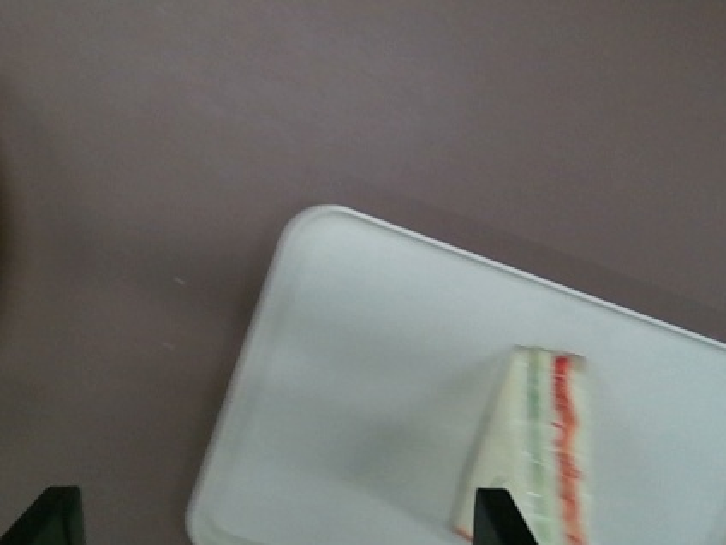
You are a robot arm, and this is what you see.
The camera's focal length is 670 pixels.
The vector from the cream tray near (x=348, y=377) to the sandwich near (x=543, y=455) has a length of 13 cm.
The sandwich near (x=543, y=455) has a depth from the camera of 41 cm.
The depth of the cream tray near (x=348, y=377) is 45 cm.
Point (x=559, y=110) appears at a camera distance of 44 cm.
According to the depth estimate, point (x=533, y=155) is 44 cm from the camera.
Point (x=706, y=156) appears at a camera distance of 45 cm.
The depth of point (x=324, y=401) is 46 cm.
